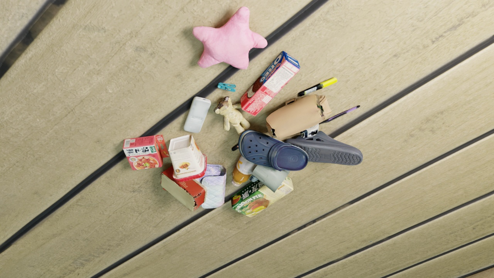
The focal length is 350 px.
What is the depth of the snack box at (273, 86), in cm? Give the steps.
Opposite edges: (293, 57), (244, 111)
Physical size ~ 21.2 cm
Size in pixels = sqrt((293 - 244)**2 + (111 - 57)**2) = 73 px
Depth = focal length * physical size / size in pixels = 350 * 21.2 / 73 = 101.6 cm
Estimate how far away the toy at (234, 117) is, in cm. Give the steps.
Opposite edges: (222, 98), (241, 133)
Physical size ~ 12.5 cm
Size in pixels = sqrt((241 - 222)**2 + (133 - 98)**2) = 40 px
Depth = focal length * physical size / size in pixels = 350 * 12.5 / 40 = 109.4 cm
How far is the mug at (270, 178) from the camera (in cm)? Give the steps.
Opposite edges: (256, 165), (281, 184)
Physical size ~ 10.9 cm
Size in pixels = sqrt((281 - 256)**2 + (184 - 165)**2) = 31 px
Depth = focal length * physical size / size in pixels = 350 * 10.9 / 31 = 123.1 cm
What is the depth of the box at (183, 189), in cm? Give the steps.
Opposite edges: (162, 171), (202, 203)
Physical size ~ 17.9 cm
Size in pixels = sqrt((202 - 162)**2 + (203 - 171)**2) = 51 px
Depth = focal length * physical size / size in pixels = 350 * 17.9 / 51 = 122.8 cm
